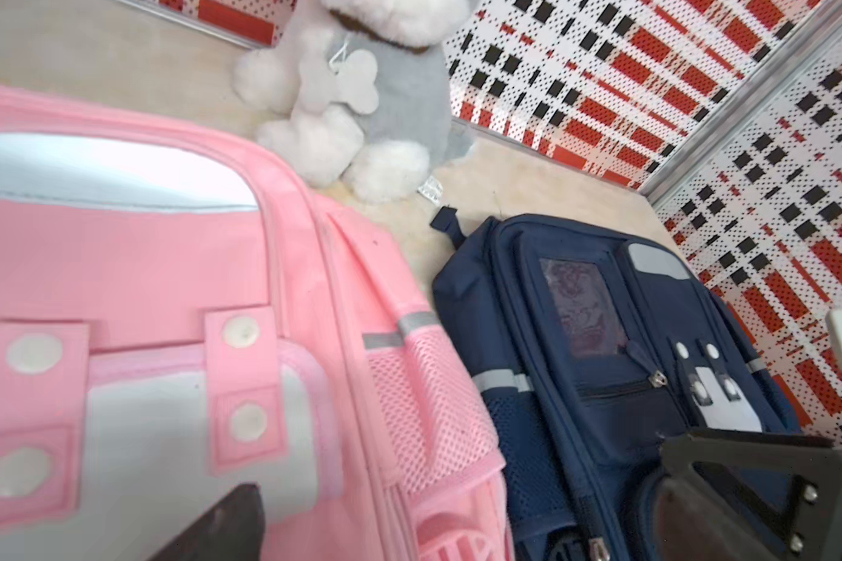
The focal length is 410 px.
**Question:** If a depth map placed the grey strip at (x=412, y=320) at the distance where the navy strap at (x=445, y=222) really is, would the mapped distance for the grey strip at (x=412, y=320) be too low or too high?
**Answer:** too high

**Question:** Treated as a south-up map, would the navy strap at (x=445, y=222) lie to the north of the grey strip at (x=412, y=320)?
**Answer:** no

